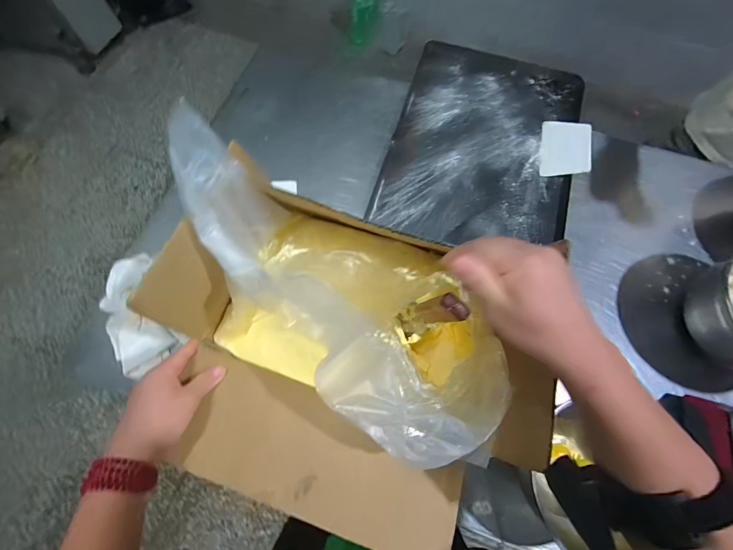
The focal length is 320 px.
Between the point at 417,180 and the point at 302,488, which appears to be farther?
the point at 417,180

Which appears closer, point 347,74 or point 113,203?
point 113,203

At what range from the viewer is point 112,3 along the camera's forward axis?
1735 mm

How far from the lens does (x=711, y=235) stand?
0.711 metres

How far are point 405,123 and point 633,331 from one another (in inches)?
26.50

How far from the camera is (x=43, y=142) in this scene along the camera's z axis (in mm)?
1630

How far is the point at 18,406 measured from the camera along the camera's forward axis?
4.053 feet

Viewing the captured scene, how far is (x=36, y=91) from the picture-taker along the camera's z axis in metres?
1.686

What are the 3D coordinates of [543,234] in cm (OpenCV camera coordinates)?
(35.9, -8.2, 65.4)

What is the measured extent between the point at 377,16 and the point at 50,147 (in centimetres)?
179.7

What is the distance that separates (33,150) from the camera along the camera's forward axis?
5.284ft

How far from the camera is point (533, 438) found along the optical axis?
314 millimetres

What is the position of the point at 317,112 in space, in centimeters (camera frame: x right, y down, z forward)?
(-12.3, -40.7, 80.9)

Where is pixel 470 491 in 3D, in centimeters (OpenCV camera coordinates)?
(16.6, 34.5, 51.4)

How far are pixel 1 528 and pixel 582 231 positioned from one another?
2003mm

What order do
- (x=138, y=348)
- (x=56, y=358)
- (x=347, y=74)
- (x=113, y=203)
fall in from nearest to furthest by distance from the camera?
1. (x=138, y=348)
2. (x=56, y=358)
3. (x=113, y=203)
4. (x=347, y=74)

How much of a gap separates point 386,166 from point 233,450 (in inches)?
23.04

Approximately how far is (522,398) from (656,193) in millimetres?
694

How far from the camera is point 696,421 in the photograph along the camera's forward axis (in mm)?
514

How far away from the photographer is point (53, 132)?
1.642m

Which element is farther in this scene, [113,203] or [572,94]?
[113,203]

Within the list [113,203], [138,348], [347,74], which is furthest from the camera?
[347,74]

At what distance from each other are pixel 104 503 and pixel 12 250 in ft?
5.858
